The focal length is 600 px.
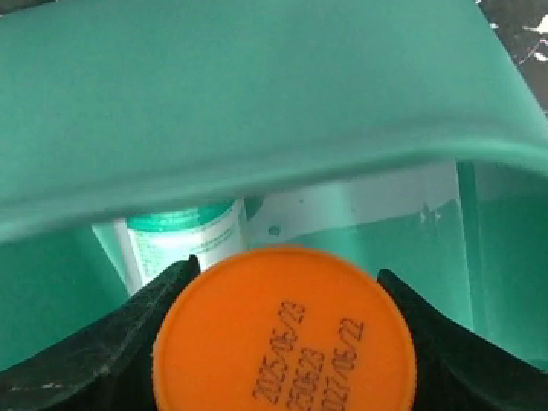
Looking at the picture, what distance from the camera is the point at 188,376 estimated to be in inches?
2.75

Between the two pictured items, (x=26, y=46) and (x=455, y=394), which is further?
(x=26, y=46)

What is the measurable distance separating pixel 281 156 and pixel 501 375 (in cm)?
4.2

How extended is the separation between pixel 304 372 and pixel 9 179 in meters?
0.05

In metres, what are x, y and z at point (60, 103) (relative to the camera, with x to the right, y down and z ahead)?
(-0.036, -0.018, 0.103)

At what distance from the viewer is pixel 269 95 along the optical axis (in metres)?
0.09

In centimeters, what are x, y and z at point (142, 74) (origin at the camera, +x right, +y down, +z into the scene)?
(-2.3, -2.3, 10.5)

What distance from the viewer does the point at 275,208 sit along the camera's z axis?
8.96 inches

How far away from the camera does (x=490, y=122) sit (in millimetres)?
67

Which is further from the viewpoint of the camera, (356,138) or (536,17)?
(536,17)

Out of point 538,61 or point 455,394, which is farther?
point 538,61

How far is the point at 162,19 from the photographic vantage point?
131mm

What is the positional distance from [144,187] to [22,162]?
0.03 metres

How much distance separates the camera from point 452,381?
0.08 m

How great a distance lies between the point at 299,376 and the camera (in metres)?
0.07

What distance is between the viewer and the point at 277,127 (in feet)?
0.25

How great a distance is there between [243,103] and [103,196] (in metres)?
0.02

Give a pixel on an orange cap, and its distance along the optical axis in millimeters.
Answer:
(281,382), 67 millimeters

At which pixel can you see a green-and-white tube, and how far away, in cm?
(182, 237), 17.8 cm
